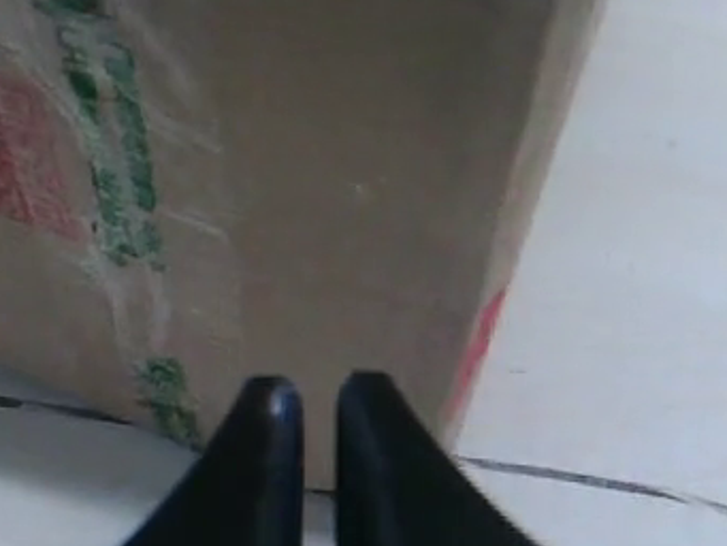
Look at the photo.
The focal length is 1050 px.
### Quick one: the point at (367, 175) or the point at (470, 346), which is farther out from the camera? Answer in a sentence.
That's the point at (470, 346).

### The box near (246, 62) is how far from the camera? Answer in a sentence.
I'd estimate 160 millimeters.

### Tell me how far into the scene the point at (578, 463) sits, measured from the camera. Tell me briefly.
Estimated at 278 millimeters.

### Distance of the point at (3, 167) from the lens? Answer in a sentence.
I'd estimate 198 millimeters.

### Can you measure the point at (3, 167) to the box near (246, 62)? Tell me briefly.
About 65 millimeters.

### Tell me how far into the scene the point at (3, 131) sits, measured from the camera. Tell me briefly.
189 millimeters.

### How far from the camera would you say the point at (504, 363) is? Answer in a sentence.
The point at (504, 363) sits about 294 millimeters away.

